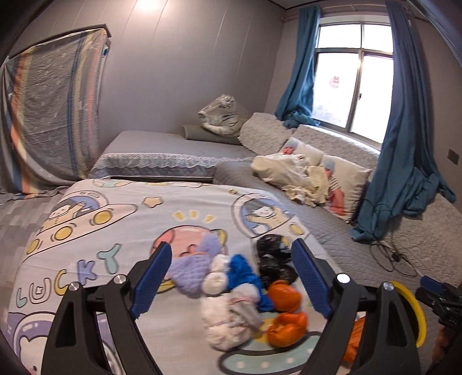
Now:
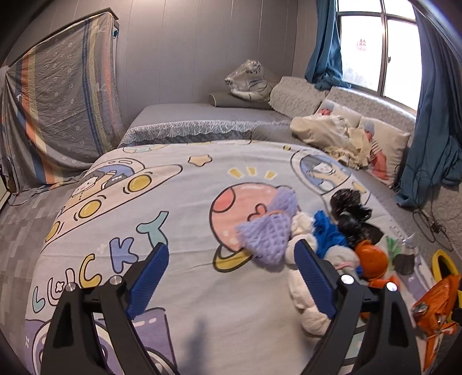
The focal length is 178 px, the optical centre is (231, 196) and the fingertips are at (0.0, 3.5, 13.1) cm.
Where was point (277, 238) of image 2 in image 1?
[194, 274]
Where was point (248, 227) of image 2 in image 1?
[173, 263]
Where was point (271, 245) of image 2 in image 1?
[188, 278]
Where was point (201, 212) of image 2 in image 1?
[145, 247]
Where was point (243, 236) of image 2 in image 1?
[169, 270]
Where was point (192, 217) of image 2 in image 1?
[137, 250]
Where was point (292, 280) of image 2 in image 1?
[202, 305]
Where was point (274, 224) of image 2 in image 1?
[195, 263]
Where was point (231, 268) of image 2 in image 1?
[160, 292]
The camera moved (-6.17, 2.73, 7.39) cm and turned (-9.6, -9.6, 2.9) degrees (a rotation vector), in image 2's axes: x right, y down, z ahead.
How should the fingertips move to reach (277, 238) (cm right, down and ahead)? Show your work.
Same point in image 1: (194, 274)
Lens distortion: too large to triangulate
Depth by eye ~ 20.2 cm
Right of the camera ~ 5.5 cm
Down from the camera ~ 5.0 cm
From the fingertips = (right, down, depth) - fingertips = (5.5, 5.0, 20.2) - (0.0, 3.5, 13.1) = (5.5, 1.5, 7.1) cm
Between the fingers? no
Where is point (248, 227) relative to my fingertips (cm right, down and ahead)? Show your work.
Same point in image 1: (173, 263)
Lens distortion: too large to triangulate
Depth by eye ~ 20.9 cm
Right of the camera = (x - centre x) * depth / focal length = (248 - 231) * 20.9 / 178 = 2.0 cm
Down from the camera = (y - centre y) * depth / focal length = (227 - 196) * 20.9 / 178 = 3.6 cm
From the fingertips = (right, down, depth) - fingertips = (2.0, 3.6, 20.9) - (0.0, 3.5, 13.1) = (2.0, 0.1, 7.8) cm
Between the fingers? no
